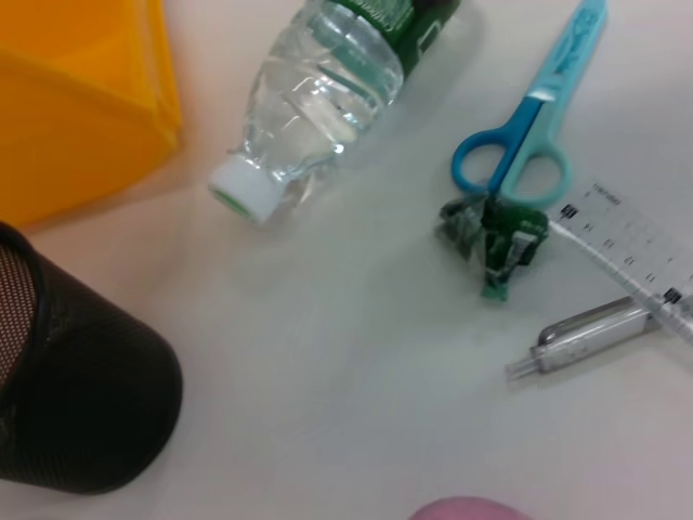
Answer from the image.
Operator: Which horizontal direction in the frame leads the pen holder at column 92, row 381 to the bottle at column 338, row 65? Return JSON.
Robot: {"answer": "right"}
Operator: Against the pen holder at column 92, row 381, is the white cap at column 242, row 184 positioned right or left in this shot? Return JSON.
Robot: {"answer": "right"}
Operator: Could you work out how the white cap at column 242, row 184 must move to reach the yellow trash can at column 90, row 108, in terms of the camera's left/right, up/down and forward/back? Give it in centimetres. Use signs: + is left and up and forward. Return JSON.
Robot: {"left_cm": 6.7, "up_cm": 3.4, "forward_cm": 0.7}
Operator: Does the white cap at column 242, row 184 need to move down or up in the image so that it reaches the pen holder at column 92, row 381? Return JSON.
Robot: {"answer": "down"}
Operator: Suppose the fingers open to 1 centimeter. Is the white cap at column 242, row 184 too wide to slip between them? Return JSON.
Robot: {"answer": true}
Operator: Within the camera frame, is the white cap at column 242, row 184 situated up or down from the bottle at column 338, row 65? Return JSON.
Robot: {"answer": "down"}
